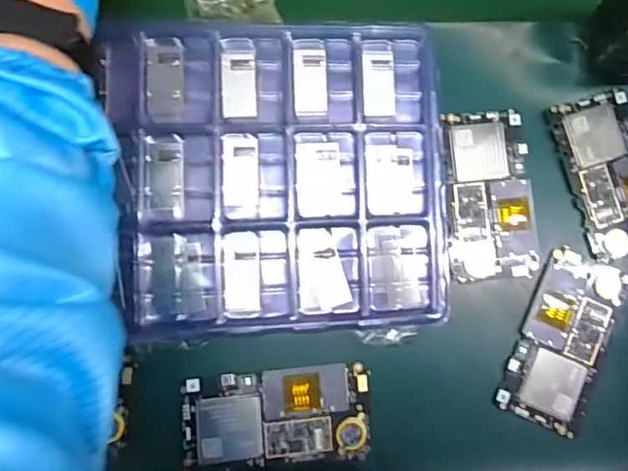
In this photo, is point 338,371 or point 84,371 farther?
point 338,371

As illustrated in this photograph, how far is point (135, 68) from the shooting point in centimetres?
38.3

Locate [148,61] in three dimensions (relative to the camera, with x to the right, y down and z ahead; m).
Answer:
(-0.105, -0.115, 0.385)

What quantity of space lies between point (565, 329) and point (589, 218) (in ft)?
0.279

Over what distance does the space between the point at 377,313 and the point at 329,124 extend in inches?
5.20

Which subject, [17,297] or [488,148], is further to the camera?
[488,148]

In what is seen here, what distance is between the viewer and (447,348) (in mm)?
392

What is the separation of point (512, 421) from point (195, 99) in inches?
12.39

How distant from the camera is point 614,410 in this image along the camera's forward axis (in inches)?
14.86

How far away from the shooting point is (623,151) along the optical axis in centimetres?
38.5

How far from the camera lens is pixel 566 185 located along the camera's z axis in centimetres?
39.2

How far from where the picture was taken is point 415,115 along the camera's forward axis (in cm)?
38.2

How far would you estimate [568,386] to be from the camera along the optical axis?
37.8 cm

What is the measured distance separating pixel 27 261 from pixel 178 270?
129 mm

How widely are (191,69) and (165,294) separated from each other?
0.494 feet

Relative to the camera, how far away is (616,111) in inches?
15.24

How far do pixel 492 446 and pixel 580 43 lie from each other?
305mm

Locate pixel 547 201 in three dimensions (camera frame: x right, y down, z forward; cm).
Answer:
(17.6, -2.5, 39.0)

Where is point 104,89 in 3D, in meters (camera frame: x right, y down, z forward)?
(-0.132, -0.095, 0.388)

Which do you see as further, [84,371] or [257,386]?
[257,386]

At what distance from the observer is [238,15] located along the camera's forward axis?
0.402 meters
